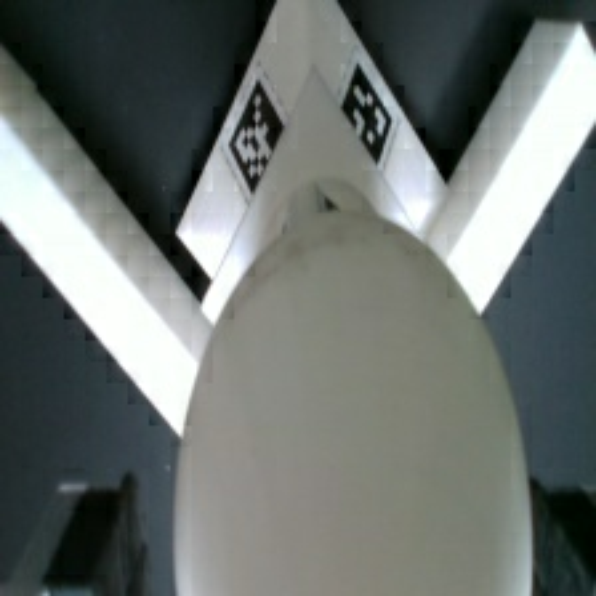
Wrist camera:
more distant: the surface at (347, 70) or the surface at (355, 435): The surface at (347, 70)
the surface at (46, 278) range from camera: 193 mm
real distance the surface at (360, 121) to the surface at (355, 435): 116 mm
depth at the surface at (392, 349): 65 mm
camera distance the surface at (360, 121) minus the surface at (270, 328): 102 mm
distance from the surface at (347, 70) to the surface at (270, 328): 116 mm
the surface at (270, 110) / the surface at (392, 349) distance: 117 mm
